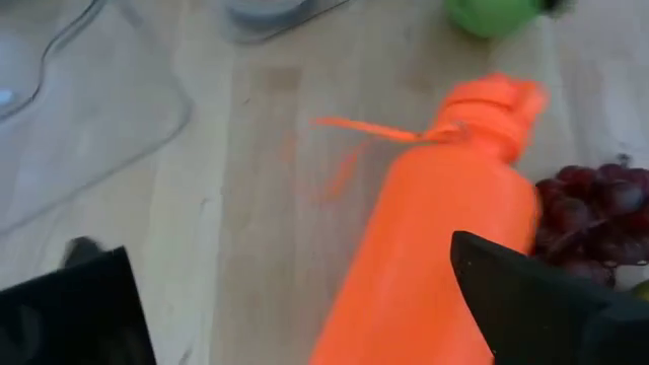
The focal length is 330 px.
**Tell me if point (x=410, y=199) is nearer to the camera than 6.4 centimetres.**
no

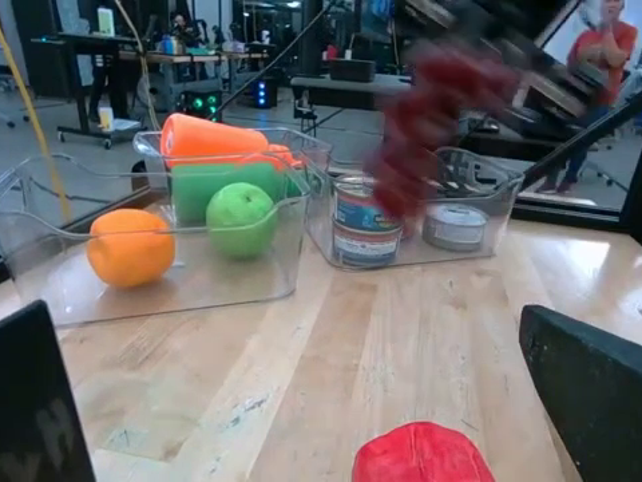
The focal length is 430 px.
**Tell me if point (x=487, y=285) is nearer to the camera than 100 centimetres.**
yes

